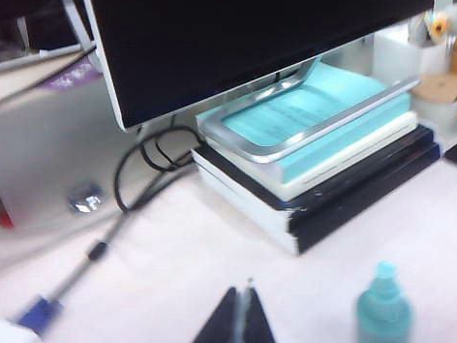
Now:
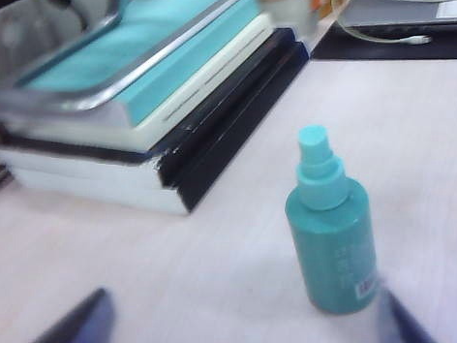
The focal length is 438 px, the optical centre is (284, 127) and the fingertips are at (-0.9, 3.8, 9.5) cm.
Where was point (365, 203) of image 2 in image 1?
[409, 325]
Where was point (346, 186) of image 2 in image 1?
[396, 312]
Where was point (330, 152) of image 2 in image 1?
[393, 284]
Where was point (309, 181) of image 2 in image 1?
[373, 297]
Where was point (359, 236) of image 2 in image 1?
out of view
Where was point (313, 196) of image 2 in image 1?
[373, 307]
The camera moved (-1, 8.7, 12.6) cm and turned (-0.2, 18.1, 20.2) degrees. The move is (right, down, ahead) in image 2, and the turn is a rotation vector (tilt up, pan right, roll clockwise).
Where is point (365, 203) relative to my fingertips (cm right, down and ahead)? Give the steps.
Same point in image 1: (409, 325)
Lens distortion: small
With the camera's turn undone = (409, 325) rotated by (0.2, -18.1, -20.2) degrees = (326, 283)
Disparity in y = 283 - 203 = 80 px
Pixels from centre = 283 - 127 = 156 px
Depth = (focal length × move down - pixels from centre × move ahead) / disparity = (438 × 8.7 - 156 × 12.6) / 80 = (3810.6 - 1965.6) / 80 = 1845 / 80 = 23.1 cm
Right of the camera = (x - centre x) × depth / focal length = (365 - 284) × 23.1 / 438 = 4.3 cm
Down from the camera = (y - centre y) × depth / focal length = (203 - 127) × 23.1 / 438 = 4.0 cm
From the fingertips = (right, down, depth) - fingertips = (4.3, 4.0, 23.1) - (-0.9, 3.8, 9.5) = (5.2, 0.2, 13.6) cm
Is that point where the fingertips would close? no
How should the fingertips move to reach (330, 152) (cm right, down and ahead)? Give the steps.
Same point in image 1: (393, 284)
Lens distortion: small
With the camera's turn undone = (393, 284) rotated by (0.2, -18.1, -20.2) degrees = (300, 254)
Disparity in y = 254 - 152 = 102 px
Pixels from centre = 254 - 127 = 127 px
Depth = (focal length × move down - pixels from centre × move ahead) / disparity = (438 × 8.7 - 127 × 12.6) / 102 = (3810.6 - 1600.2) / 102 = 2210.4 / 102 = 21.7 cm
Right of the camera = (x - centre x) × depth / focal length = (330 - 284) × 21.7 / 438 = 2.3 cm
Down from the camera = (y - centre y) × depth / focal length = (152 - 127) × 21.7 / 438 = 1.2 cm
From the fingertips = (right, down, depth) - fingertips = (2.3, 1.2, 21.7) - (-0.9, 3.8, 9.5) = (3.2, -2.6, 12.2) cm
Is that point where the fingertips would close? no
